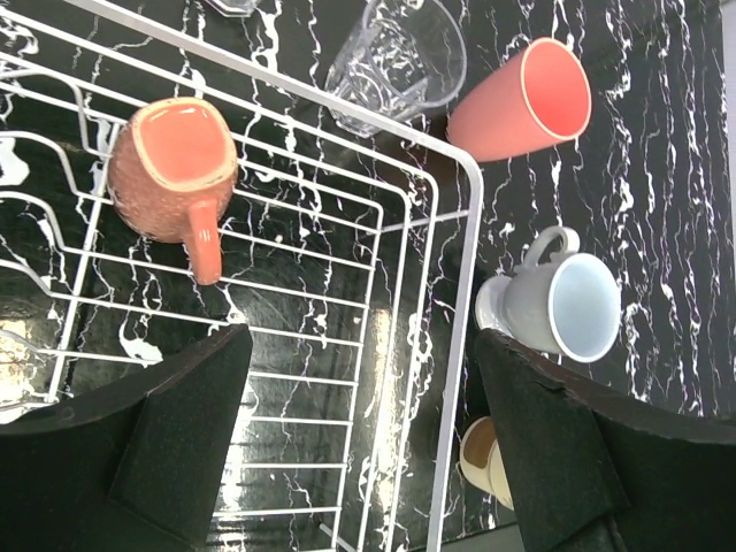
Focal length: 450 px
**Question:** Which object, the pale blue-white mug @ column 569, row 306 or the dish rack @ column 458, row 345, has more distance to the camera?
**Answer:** the pale blue-white mug

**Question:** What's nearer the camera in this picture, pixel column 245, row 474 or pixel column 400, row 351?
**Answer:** pixel column 245, row 474

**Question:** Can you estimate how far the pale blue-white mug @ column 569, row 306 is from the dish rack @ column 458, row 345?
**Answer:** 17.5cm

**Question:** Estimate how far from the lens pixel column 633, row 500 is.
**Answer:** 6.5cm

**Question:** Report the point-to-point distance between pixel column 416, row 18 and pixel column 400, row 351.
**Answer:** 30.4cm

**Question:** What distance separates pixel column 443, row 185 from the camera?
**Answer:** 41.5cm

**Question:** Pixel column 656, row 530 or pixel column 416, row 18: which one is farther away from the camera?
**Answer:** pixel column 416, row 18

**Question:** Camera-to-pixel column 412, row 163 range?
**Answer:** 40.0cm

